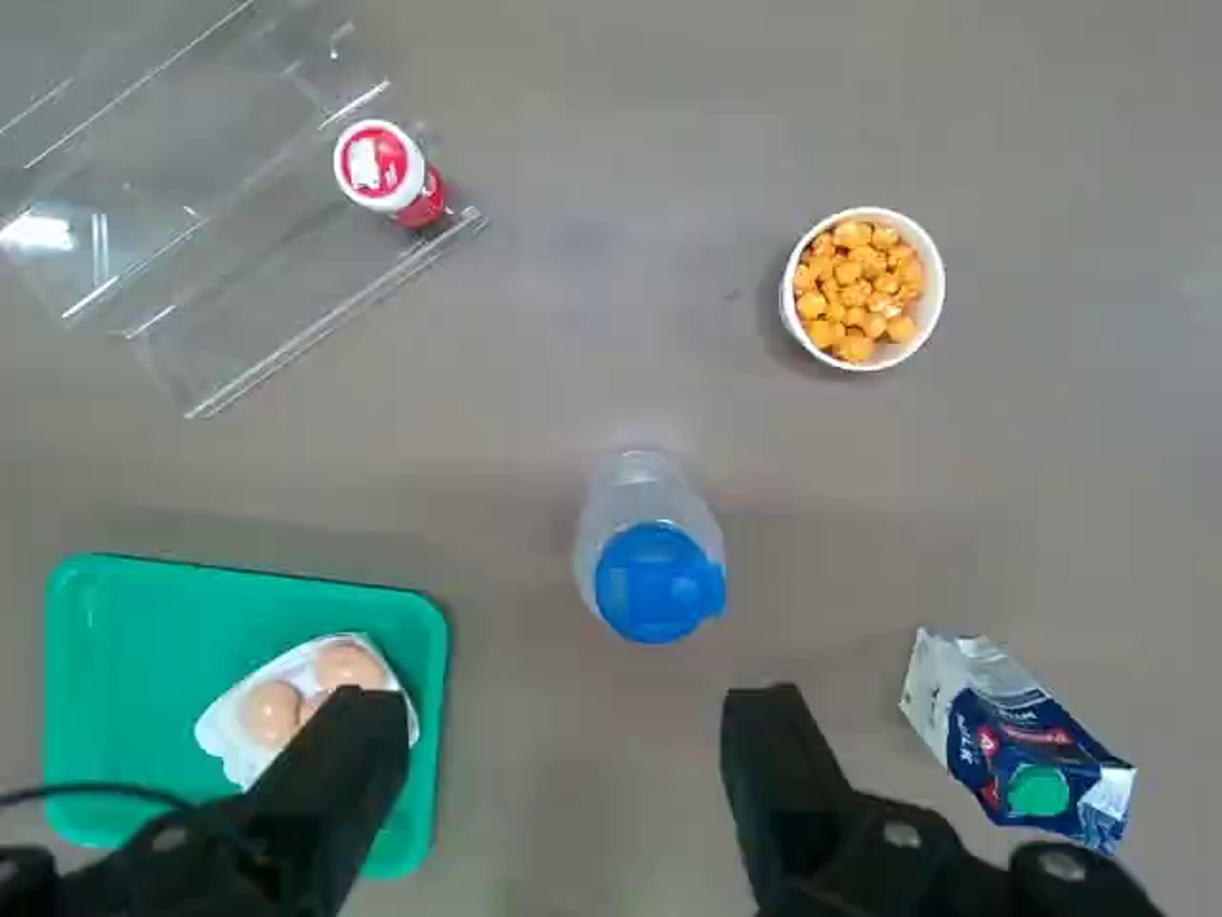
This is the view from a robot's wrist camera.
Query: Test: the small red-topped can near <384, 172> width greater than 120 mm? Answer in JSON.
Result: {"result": false}
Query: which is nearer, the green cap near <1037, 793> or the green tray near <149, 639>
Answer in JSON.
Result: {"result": "green cap"}
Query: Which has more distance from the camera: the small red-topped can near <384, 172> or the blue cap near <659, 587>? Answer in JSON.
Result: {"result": "small red-topped can"}
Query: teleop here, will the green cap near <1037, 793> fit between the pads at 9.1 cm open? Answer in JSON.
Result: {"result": true}
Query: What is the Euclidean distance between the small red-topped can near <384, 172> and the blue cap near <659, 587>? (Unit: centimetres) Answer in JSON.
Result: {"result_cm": 32.1}
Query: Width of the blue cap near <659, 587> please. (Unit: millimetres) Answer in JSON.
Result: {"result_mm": 62}
